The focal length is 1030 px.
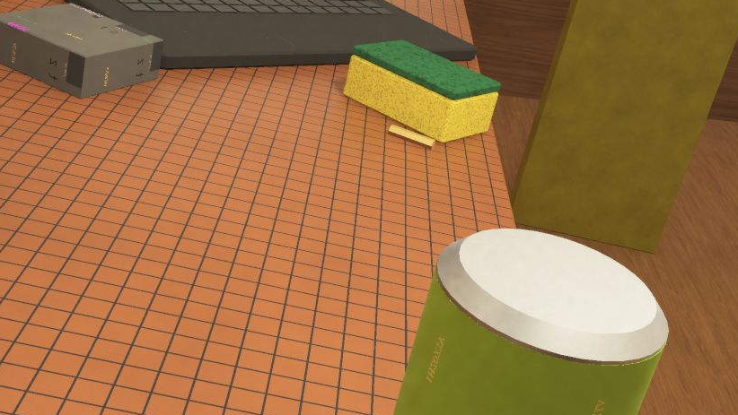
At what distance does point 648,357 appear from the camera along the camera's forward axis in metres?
0.214

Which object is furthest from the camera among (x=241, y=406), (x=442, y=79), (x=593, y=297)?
(x=442, y=79)

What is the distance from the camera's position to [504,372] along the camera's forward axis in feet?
0.692

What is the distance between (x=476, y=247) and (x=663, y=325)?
44 millimetres

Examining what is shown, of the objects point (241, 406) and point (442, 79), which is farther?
point (442, 79)

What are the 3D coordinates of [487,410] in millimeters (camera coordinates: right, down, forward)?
(25, 42, 215)

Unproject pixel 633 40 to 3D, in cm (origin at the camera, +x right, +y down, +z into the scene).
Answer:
(64.5, -40.7, 251.7)

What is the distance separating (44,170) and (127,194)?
0.145ft

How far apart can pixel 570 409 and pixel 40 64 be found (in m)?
0.491

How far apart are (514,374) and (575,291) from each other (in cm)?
2.6

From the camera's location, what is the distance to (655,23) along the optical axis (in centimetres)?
249.8

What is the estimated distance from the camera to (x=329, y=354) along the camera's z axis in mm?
428

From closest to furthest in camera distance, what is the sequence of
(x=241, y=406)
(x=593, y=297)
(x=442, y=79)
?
(x=593, y=297), (x=241, y=406), (x=442, y=79)

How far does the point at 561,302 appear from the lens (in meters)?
0.218

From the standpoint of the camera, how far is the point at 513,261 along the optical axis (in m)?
0.231

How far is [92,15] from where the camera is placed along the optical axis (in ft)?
2.222

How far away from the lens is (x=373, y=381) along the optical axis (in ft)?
1.368

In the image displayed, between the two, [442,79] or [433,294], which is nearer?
[433,294]

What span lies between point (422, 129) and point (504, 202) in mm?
98

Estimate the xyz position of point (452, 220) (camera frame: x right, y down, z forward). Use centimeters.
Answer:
(4.7, 0.7, 58.0)

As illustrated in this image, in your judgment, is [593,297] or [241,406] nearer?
[593,297]

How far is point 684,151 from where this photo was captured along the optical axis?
103.53 inches

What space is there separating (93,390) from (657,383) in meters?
1.927
